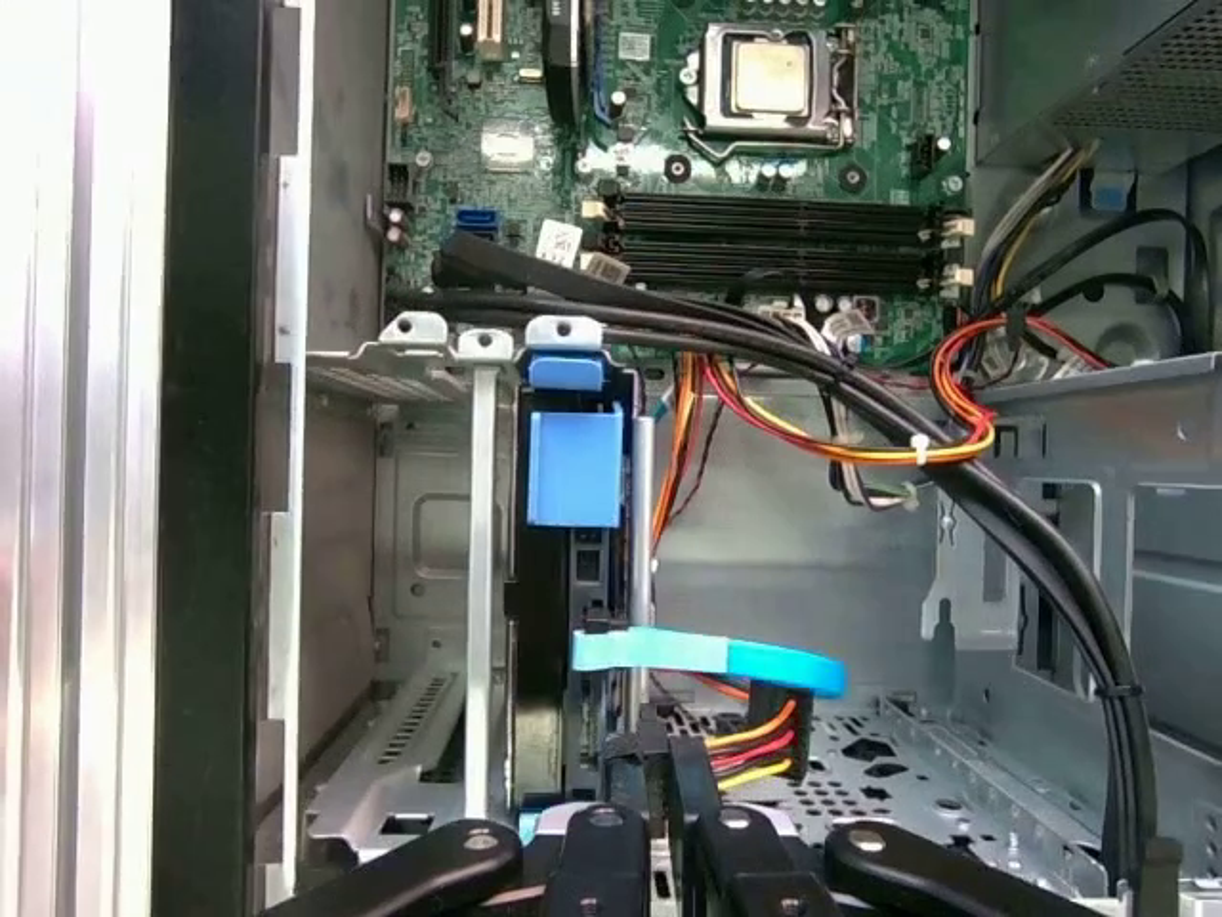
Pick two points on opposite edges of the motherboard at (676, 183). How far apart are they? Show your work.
Real size: about 24.1 cm
Opposite edges: (386, 183), (965, 183)
Size in pixels = 965 - 386 = 579 px
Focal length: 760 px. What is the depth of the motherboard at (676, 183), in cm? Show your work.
Depth = focal length * real size / size in pixels = 760 * 24.1 / 579 = 31.6 cm
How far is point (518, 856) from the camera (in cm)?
10.1
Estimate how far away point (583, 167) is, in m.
0.31
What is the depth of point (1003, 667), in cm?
29.0
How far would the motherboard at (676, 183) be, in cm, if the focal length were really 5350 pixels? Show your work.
Depth = focal length * real size / size in pixels = 5350 * 24.1 / 579 = 222.7 cm
